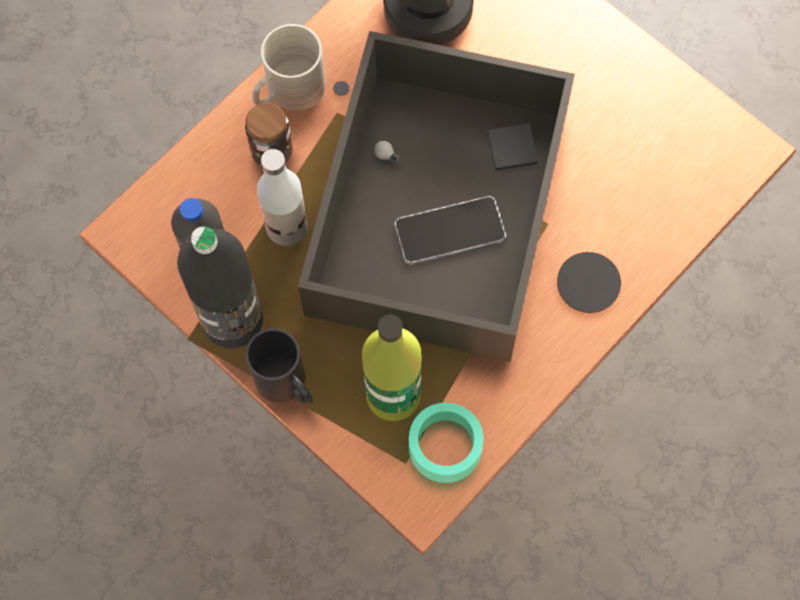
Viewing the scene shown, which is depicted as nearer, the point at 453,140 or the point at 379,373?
the point at 379,373

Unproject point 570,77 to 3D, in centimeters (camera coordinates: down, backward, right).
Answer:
(-31.4, -215.0, 24.1)

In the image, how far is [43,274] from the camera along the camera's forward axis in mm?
2884

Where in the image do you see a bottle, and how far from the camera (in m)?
(281,201), 2.058 m

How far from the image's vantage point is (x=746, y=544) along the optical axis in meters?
2.702

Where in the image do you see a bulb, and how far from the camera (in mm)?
[385,152], 2217 mm

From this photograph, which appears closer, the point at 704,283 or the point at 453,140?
the point at 453,140

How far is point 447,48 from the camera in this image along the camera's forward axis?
2167 millimetres

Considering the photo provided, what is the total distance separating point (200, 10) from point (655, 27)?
2.998 ft

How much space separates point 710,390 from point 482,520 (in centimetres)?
48.6

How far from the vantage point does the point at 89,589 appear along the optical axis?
2687mm

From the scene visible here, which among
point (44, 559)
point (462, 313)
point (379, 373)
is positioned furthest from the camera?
point (44, 559)

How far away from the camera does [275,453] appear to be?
276.5 cm

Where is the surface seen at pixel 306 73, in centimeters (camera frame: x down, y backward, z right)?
(-32.3, -217.3, -13.3)

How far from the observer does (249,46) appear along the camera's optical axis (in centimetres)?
304.2

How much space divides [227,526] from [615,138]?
101.3cm

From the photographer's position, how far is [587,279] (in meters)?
2.174

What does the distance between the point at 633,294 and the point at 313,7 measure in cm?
118.5

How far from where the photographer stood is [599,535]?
8.891 ft
